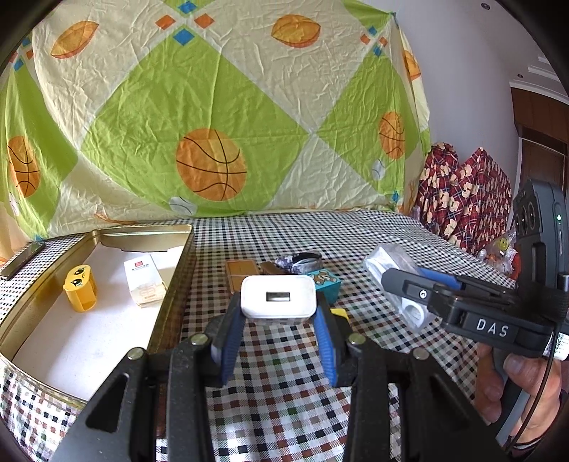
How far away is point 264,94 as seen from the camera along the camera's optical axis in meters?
0.397

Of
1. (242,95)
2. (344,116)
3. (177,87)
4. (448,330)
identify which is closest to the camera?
(448,330)

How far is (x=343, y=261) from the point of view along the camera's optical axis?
1.135ft

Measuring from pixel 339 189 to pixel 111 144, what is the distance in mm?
573

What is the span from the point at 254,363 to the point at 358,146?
0.584m

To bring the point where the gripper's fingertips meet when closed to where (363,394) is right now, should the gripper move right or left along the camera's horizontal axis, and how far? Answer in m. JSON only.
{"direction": "right", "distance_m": 0.026}

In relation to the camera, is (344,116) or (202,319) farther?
(344,116)

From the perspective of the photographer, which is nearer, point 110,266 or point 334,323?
point 334,323

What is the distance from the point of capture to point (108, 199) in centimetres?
37.3

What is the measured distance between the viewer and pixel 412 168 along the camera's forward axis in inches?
26.73

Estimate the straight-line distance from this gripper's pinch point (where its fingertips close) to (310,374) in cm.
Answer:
8.4

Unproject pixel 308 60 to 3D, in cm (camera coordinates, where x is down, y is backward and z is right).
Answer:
(-44.9, -39.2, 7.6)

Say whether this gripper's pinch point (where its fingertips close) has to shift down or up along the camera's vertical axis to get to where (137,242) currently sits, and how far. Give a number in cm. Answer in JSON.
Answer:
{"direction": "up", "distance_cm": 3.5}

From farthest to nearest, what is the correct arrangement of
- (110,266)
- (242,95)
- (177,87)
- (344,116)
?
(344,116) → (242,95) → (177,87) → (110,266)

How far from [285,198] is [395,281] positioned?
0.411 metres

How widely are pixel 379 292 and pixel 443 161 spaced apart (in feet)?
2.682

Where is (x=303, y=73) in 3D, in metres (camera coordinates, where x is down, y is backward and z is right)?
(-0.408, -0.403, 0.061)

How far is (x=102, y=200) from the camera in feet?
1.198

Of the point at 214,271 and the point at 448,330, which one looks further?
the point at 214,271

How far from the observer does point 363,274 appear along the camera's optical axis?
1.017ft

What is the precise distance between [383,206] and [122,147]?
73.9 centimetres

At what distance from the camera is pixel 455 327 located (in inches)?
3.13

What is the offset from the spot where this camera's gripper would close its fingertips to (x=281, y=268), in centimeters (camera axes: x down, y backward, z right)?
(-0.1, -15.1, 0.5)

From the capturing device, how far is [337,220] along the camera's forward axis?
535 mm

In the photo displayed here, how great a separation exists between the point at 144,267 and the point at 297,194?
40.0cm

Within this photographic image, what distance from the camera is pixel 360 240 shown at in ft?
1.419

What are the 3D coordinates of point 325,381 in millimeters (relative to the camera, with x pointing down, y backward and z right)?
(114, -150, 39)
